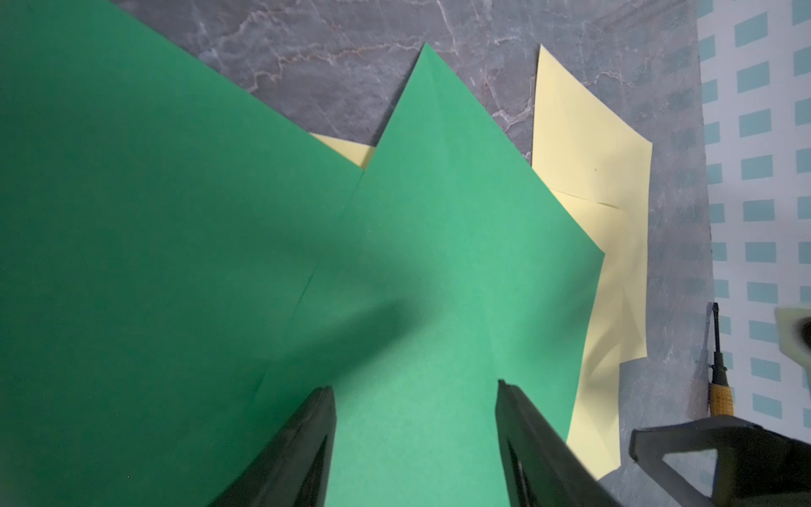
(1) Camera view: the yellow paper near (589, 152) left or right of the gripper?
Solution: right
(2) need to line the fingers up with the green paper near (488, 291), which way, left or right?
Solution: right
(3) In the wrist camera, up or down from the end effector centerline, how far is the green paper near (488, 291), in centimetres? Use signs: + is down.
Solution: -0.4
(4) Would a 3 centimetres advance of the TCP along its approach vector fall short of the green paper near (488, 291)?
Solution: yep
